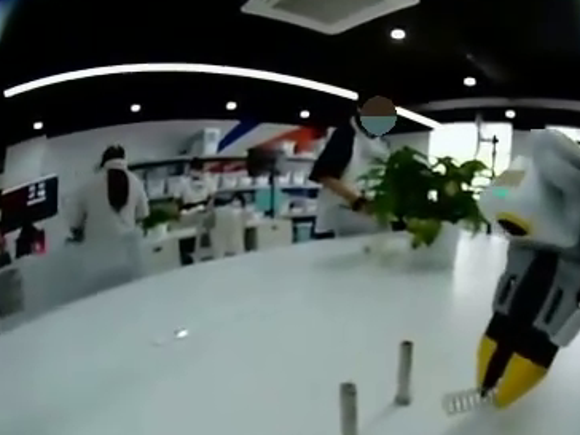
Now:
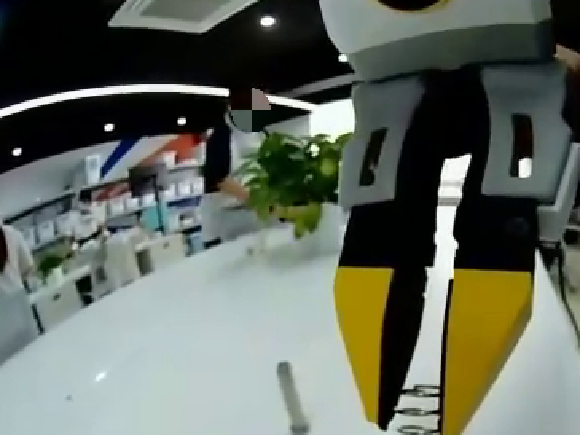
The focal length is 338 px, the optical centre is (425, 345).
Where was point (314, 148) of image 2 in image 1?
[441, 169]
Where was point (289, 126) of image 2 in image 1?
[410, 139]
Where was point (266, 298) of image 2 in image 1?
[380, 295]
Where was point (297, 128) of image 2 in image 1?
[418, 142]
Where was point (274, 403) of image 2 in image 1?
[382, 378]
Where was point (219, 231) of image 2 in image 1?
[332, 226]
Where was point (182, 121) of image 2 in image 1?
[305, 115]
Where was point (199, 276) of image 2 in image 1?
[314, 262]
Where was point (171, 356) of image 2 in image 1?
[286, 322]
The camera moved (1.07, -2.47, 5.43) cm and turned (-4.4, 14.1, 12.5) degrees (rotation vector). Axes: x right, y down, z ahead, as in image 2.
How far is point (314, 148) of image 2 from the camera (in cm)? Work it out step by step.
Same point in image 1: (441, 169)
Lens distortion: too large to triangulate
Estimated depth ≈ 65.4 cm
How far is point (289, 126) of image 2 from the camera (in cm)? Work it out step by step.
Same point in image 1: (410, 139)
Lens distortion: too large to triangulate
Estimated depth ≈ 424.9 cm
